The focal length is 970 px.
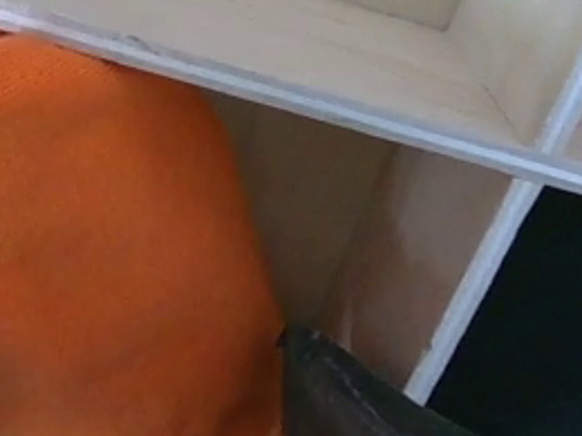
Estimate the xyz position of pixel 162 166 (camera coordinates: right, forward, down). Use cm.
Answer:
(-1.7, 12.5, -0.7)

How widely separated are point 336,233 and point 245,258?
0.04 meters

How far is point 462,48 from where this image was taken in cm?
15.2

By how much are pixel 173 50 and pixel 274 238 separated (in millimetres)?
69

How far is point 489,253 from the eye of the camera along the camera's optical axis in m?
0.12

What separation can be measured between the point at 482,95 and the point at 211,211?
0.04 metres

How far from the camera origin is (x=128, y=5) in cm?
12.0

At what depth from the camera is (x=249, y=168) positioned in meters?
0.17

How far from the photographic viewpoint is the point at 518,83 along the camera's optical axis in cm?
12.9

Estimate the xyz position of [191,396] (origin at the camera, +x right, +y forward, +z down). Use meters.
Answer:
(-0.014, 0.137, 0.025)

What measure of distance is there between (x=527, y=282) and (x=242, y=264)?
37 millimetres

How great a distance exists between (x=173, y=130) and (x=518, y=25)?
0.05 meters

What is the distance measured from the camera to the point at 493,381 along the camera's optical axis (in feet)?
0.45

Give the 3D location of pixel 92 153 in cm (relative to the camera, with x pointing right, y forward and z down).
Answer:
(-2.5, 12.0, -0.8)

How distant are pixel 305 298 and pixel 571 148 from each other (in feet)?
0.23

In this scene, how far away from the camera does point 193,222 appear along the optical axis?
0.427 ft

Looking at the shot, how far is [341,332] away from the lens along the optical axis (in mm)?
169

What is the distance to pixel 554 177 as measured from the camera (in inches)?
4.77
